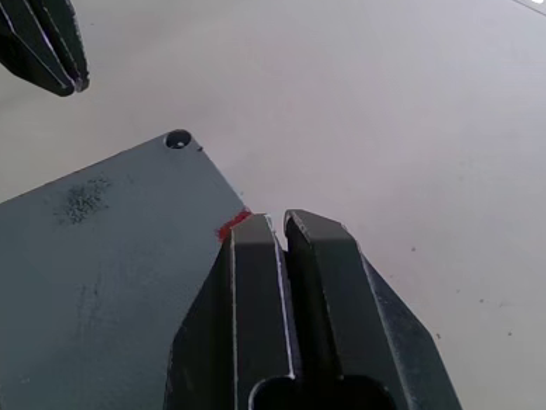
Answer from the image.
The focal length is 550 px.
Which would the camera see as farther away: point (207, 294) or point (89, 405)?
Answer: point (89, 405)
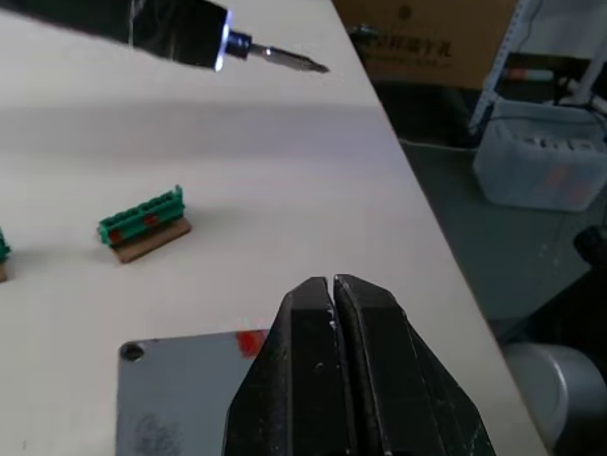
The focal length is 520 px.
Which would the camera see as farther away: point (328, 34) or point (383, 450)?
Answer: point (328, 34)
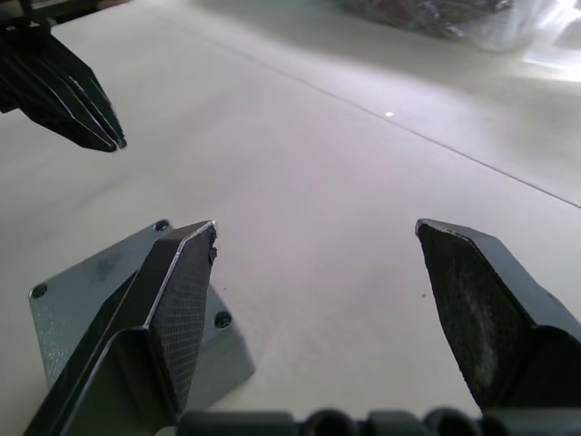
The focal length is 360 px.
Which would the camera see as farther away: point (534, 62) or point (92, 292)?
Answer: point (534, 62)
